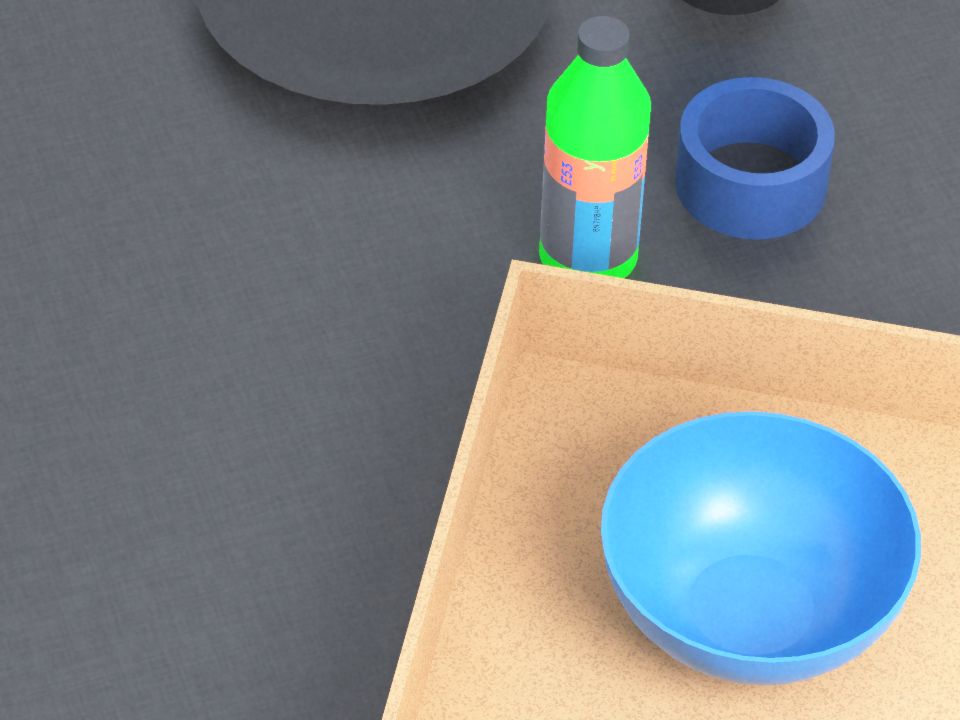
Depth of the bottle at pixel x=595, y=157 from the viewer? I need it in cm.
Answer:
198
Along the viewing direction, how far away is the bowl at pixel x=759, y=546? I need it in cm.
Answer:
192
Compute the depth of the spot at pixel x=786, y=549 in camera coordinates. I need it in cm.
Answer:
192
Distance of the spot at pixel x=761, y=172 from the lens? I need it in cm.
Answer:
213
